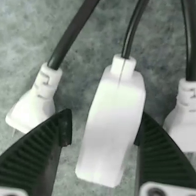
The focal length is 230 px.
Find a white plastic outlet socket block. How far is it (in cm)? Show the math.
Pixel: (114, 121)
Opposite edges: (94, 182), (133, 58)
Span in the image = sqrt((133 - 94)^2 + (182 - 58)^2) = 130 px
True span ≈ 6.4 cm
Distance = focal length * true span / span in the image = 230 * 6.4 / 130 = 11.3 cm
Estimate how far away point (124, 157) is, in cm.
11.0
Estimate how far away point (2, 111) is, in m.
0.130
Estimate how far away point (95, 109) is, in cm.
10.5
